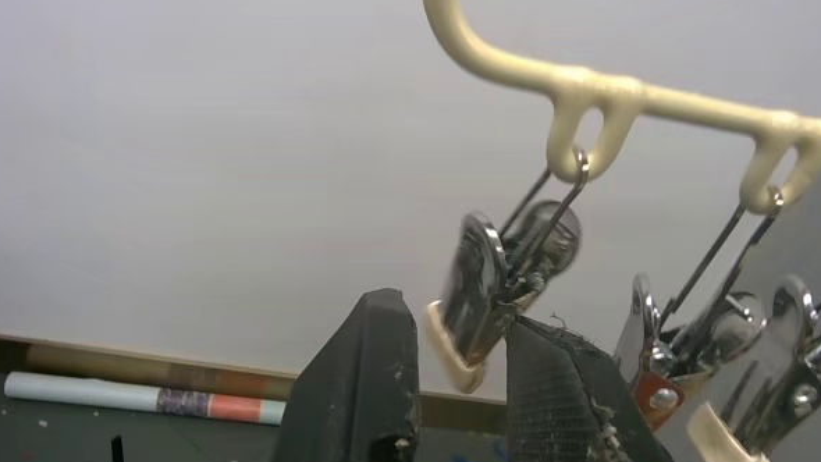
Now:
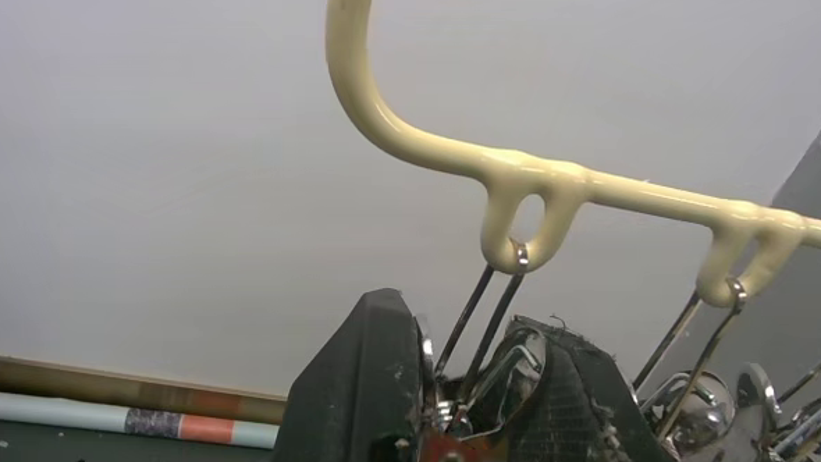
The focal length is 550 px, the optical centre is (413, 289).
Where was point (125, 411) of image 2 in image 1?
[157, 391]
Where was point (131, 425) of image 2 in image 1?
[162, 404]
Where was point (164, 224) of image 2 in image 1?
[190, 206]
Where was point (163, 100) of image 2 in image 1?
[187, 82]
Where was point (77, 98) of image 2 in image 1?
[103, 82]
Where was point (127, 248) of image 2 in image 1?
[155, 230]
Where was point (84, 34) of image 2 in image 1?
[109, 18]
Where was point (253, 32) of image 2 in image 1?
[274, 11]
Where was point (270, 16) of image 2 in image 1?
out of view
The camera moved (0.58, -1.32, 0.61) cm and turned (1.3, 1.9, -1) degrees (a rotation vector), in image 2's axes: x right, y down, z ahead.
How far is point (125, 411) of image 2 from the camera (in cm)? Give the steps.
Same point in image 1: (157, 391)
Lens distortion: small
Corrected for the turn = (157, 391) rotated by (-1.3, -1.9, 1) degrees = (131, 401)
Disparity in y = 401 - 411 = -10 px
Pixels from centre = 401 - 289 = 112 px
Depth = (focal length × move down - pixels from centre × move ahead) / disparity = (550 × (-1.32) - 112 × 0.61) / (-10) = (-726 - 68.32) / (-10) = -794.32 / (-10) = 79.4 cm
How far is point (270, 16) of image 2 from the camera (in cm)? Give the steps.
Same point in image 1: out of view, so can't triangulate
Depth by eye ≈ 53.4 cm
